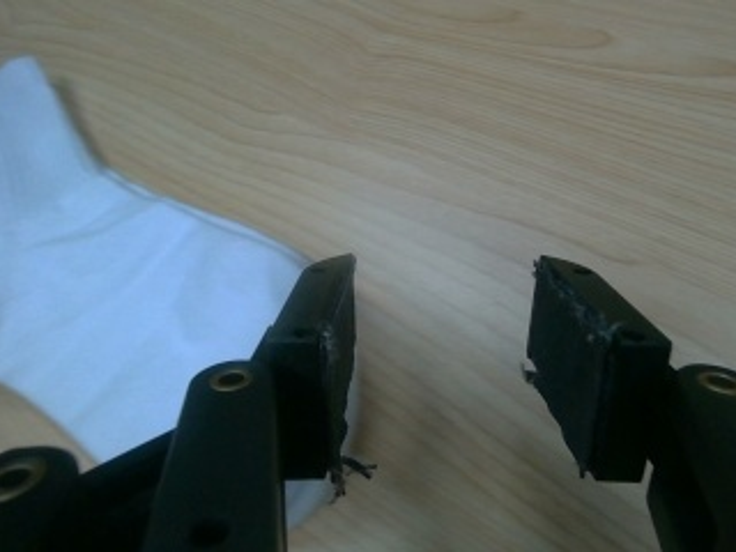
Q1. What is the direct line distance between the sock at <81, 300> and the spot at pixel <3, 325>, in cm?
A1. ~3.0 centimetres

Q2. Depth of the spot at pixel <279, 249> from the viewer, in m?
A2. ~0.186 metres

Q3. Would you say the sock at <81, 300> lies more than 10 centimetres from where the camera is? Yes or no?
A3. yes

